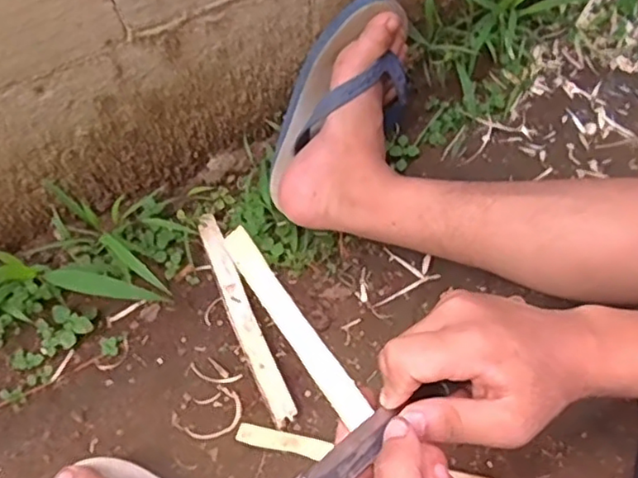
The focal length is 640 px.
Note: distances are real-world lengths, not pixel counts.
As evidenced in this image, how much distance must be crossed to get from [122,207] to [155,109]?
0.134m

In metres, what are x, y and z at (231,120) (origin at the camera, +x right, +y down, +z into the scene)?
(-0.087, -0.119, 0.650)

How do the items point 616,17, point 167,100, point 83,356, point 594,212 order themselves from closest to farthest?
point 594,212 → point 167,100 → point 83,356 → point 616,17

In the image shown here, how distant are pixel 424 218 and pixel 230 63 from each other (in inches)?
8.78

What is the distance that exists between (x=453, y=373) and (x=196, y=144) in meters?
0.429

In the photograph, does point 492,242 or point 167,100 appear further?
point 167,100

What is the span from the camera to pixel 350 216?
1.962ft

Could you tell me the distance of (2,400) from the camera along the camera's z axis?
2.064 feet

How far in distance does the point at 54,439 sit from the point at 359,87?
1.425 feet

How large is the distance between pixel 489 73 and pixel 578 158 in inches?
5.32

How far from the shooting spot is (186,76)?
0.571 m

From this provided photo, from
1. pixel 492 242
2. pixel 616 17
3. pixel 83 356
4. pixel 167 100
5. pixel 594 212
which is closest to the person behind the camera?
pixel 594 212

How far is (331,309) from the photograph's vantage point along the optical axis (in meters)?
0.662

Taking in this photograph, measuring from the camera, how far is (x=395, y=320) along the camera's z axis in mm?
637

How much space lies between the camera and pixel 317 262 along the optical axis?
0.678 meters

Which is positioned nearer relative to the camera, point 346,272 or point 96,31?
point 96,31

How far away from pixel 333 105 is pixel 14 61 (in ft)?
0.876

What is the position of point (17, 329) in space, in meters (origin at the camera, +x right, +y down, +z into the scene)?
(-0.292, 0.089, 0.646)

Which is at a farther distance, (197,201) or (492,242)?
(197,201)

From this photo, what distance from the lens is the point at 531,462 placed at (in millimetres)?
552

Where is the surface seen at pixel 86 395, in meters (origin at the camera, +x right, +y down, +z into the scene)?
(-0.222, 0.151, 0.631)

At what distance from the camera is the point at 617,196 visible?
46.5 cm

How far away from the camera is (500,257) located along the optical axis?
1.712 feet
